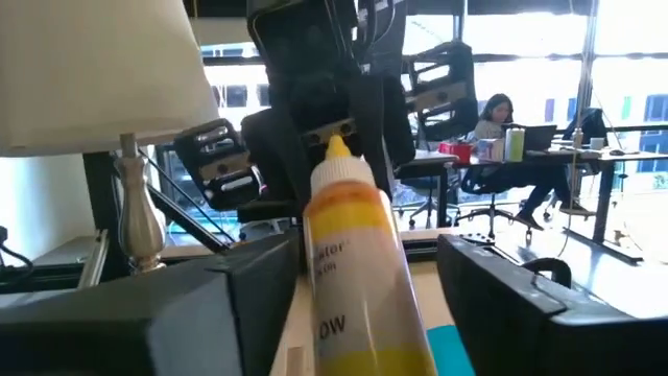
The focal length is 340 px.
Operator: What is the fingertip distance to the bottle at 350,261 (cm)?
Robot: approx. 0.9 cm
